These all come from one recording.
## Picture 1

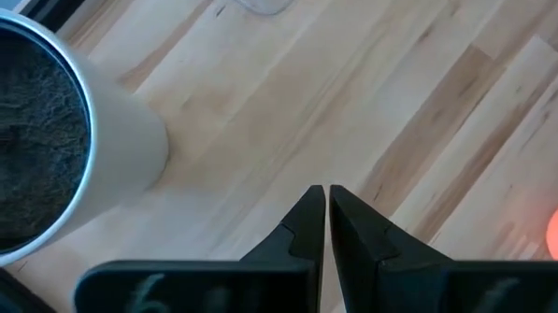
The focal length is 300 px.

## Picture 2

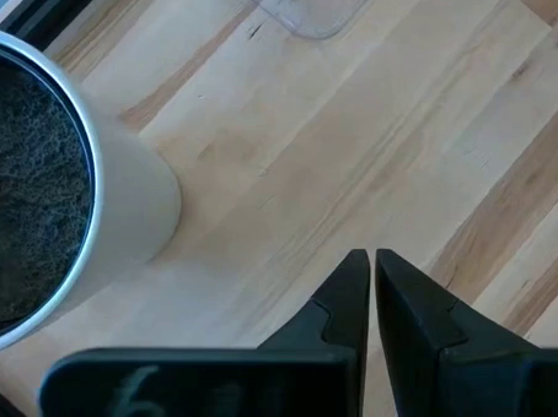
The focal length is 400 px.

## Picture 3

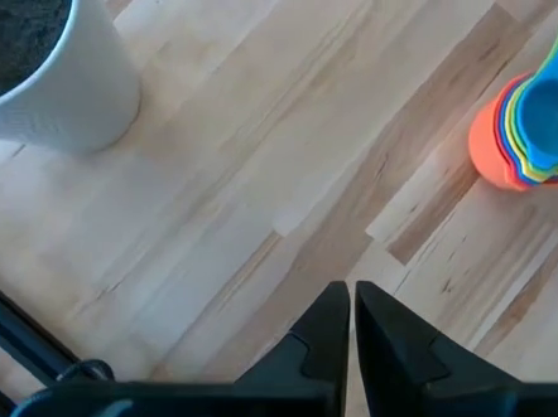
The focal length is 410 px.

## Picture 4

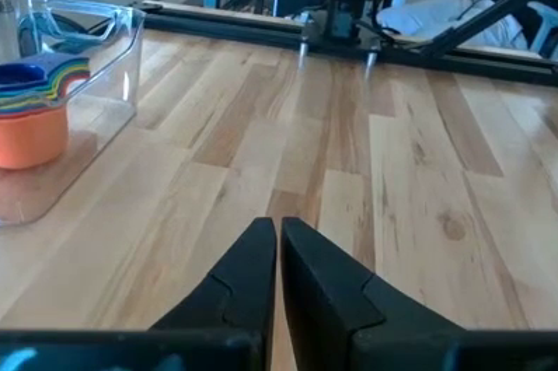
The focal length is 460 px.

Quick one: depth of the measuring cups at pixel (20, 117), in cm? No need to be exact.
Looks like 36 centimetres.
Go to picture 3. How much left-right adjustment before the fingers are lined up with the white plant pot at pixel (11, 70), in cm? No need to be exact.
Probably 17 centimetres to the left.
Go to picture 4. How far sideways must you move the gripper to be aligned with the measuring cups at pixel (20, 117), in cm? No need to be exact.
19 centimetres to the left, approximately.
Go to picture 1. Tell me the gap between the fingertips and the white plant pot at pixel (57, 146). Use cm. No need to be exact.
That's about 16 centimetres.
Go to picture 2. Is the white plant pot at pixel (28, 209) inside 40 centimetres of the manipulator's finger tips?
Yes
